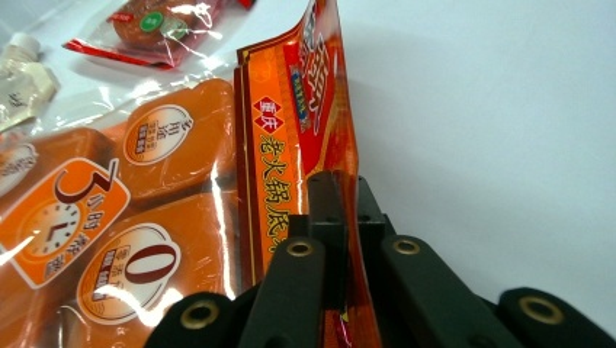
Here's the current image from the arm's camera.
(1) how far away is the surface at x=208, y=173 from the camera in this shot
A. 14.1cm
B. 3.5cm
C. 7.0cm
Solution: A
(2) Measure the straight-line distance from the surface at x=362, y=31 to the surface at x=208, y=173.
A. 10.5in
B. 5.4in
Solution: B
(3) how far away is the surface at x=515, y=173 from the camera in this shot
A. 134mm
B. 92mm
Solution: A
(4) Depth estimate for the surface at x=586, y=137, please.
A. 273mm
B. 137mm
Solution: B
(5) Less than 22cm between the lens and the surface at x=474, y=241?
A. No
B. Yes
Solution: B
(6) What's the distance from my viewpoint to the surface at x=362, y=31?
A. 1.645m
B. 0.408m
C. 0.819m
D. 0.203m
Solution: D
